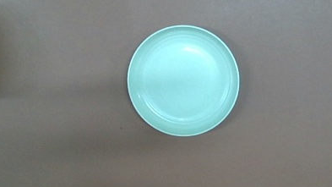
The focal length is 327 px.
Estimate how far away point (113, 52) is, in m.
0.589
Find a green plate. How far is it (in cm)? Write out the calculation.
Pixel: (183, 80)
Edges: (127, 81), (240, 81)
Span in the image = 240 - 127 = 113 px
Physical span: about 20.0 cm
Depth = focal length * physical span / span in the image = 327 * 20.0 / 113 = 57.9 cm
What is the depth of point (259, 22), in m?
0.575
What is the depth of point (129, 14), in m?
0.574
